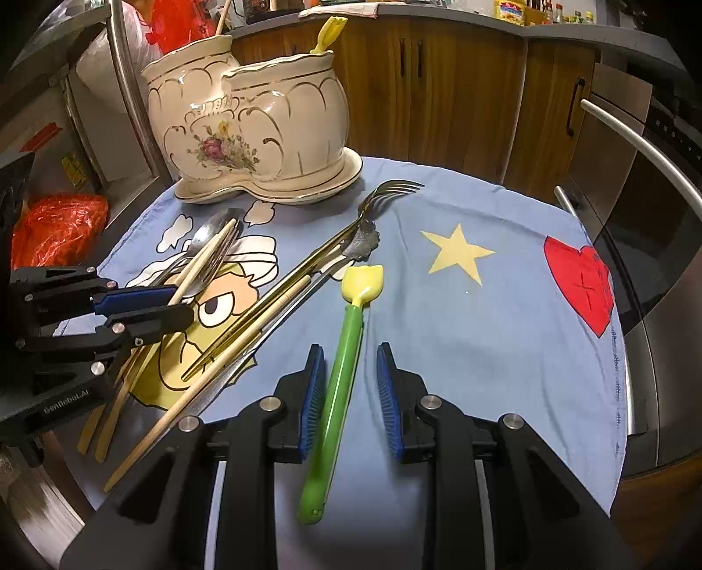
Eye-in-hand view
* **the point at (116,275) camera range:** 18cm.
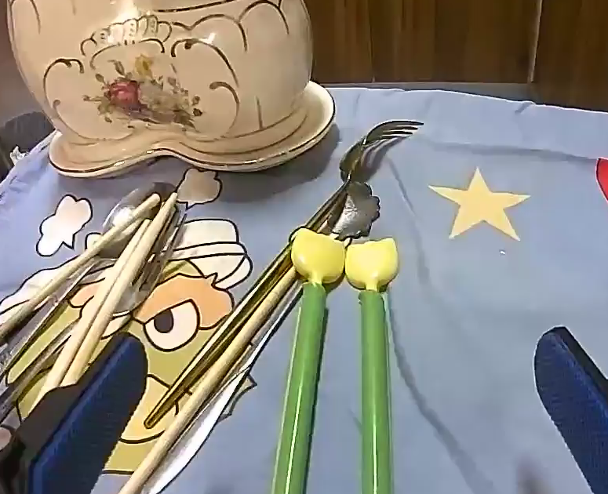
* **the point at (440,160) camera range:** 26cm.
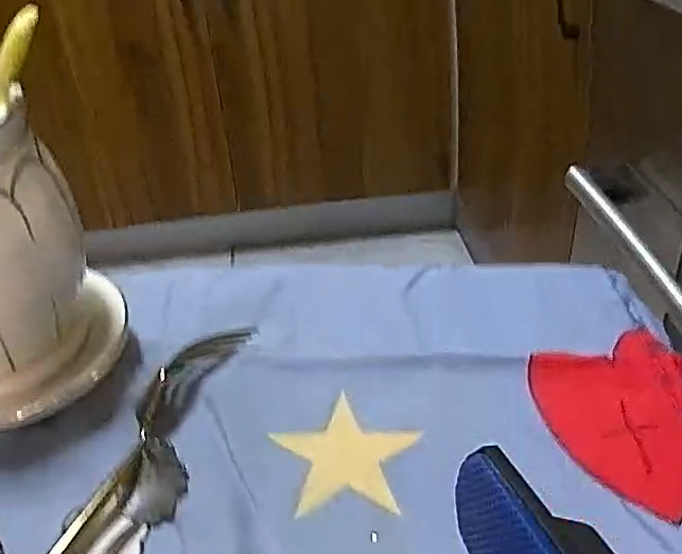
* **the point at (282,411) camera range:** 23cm.
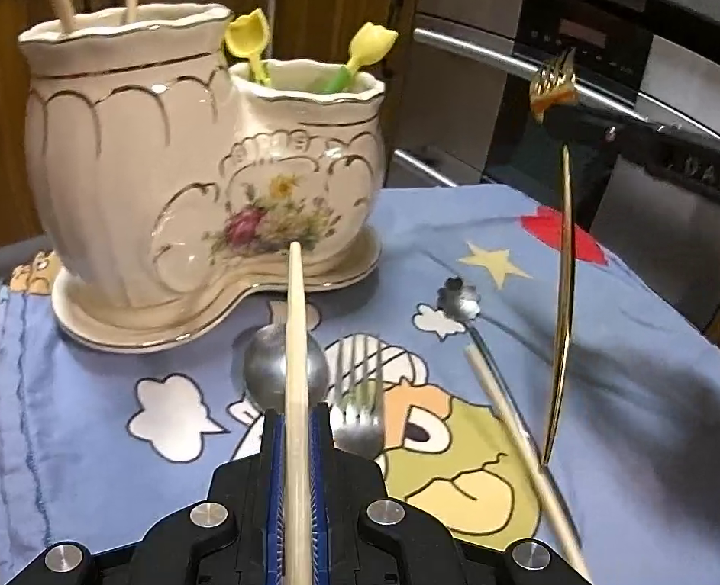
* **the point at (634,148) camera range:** 16cm.
